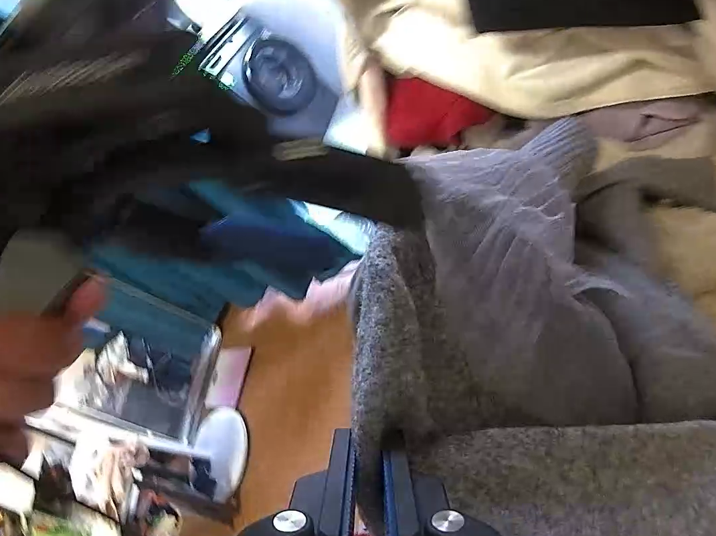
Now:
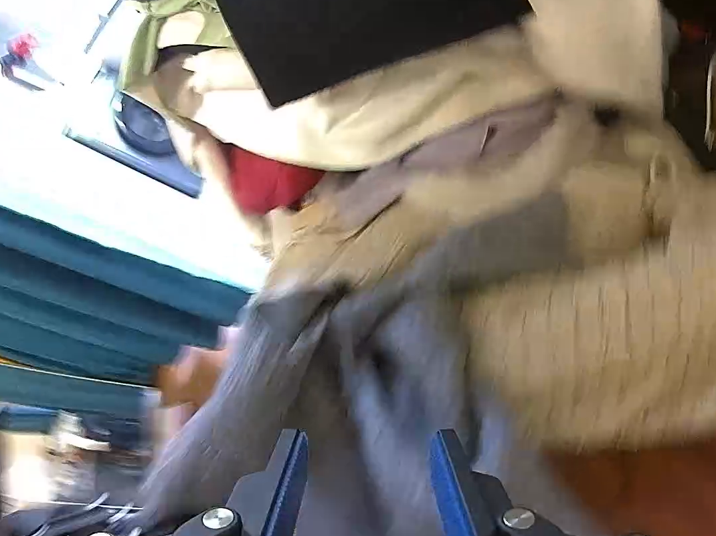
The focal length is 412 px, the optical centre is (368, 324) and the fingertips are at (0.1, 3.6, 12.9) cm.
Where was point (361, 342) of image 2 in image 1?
[576, 213]
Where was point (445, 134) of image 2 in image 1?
[611, 108]
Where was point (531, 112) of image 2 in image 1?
[681, 111]
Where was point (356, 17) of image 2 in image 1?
out of view
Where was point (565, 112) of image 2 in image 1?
[709, 118]
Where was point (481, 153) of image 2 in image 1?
[635, 136]
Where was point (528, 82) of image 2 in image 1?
[688, 81]
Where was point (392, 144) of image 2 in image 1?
[563, 105]
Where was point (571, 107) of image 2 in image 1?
[713, 116]
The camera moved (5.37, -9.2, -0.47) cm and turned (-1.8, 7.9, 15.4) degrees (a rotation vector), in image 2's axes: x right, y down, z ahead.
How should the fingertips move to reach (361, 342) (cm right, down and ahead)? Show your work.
Same point in image 1: (576, 213)
Lens distortion: too large to triangulate
Estimated depth ≈ 22.2 cm
Right of the camera = (x − centre x) × depth ÷ focal length = (361 − 368) × 22.2 ÷ 412 = -0.4 cm
Down from the camera = (y − centre y) × depth ÷ focal length = (342 − 324) × 22.2 ÷ 412 = 1.0 cm
Offset = (right, down, depth) − fingertips = (-0.4, 1.0, 22.2) − (0.1, 3.6, 12.9) = (-0.5, -2.6, 9.3) cm
Between the fingers? no
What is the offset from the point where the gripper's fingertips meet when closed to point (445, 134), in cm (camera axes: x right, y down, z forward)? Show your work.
Same point in image 1: (611, 108)
Lens distortion: too large to triangulate
Estimated depth ≈ 30.2 cm
Right of the camera ≈ 6.3 cm
Down from the camera ≈ -15.3 cm
Offset = (right, down, depth) − fingertips = (6.3, -15.3, 30.2) − (0.1, 3.6, 12.9) = (6.2, -18.9, 17.3) cm
Between the fingers? no
